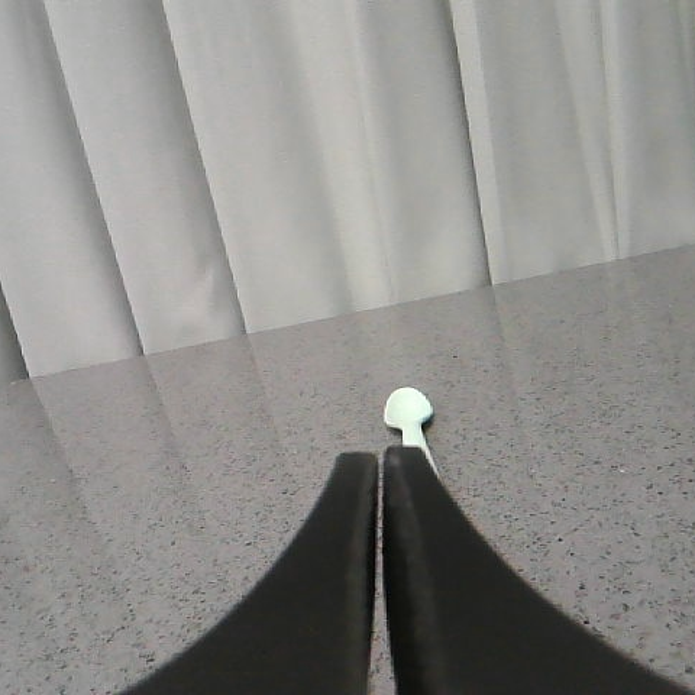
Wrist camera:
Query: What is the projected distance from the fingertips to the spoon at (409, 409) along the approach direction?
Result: Around 32.3 centimeters
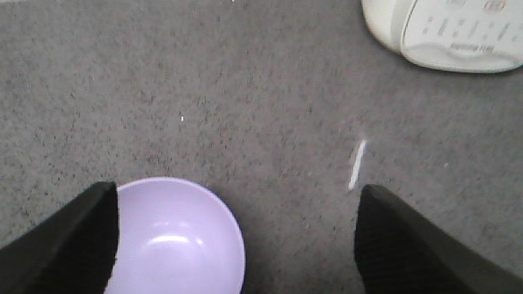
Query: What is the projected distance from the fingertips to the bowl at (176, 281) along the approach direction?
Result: Around 17.2 centimeters
